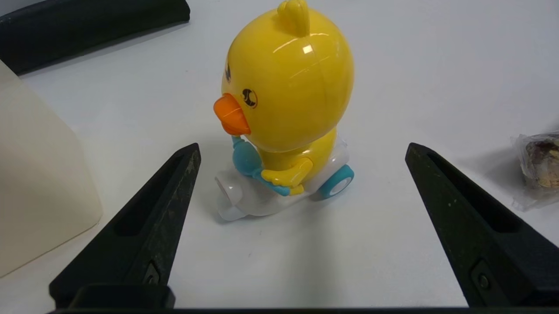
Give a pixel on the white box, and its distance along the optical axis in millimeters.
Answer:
[39,183], 139 millimeters

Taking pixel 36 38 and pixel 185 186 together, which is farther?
pixel 36 38

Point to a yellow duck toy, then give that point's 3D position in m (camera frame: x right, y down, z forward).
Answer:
(288,104), at (0.004, -0.020, 0.102)

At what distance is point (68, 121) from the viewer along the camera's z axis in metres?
0.24

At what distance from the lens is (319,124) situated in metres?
0.11

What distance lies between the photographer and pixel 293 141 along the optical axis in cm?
11.6

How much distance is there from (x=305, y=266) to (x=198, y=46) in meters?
0.23

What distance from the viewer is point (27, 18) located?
0.26m

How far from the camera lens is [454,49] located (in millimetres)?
271

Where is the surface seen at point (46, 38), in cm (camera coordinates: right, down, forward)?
(-21.6, -11.2, 25.9)

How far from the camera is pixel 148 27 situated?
0.28m

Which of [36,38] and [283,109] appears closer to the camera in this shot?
[283,109]

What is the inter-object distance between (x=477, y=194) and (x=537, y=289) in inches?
1.29

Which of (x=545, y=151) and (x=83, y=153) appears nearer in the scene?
(x=545, y=151)

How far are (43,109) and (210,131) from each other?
0.11 metres

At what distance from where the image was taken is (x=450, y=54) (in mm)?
267

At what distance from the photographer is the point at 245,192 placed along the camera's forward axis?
0.15 m

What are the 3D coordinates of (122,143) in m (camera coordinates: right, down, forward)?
(-0.124, -0.012, 0.221)
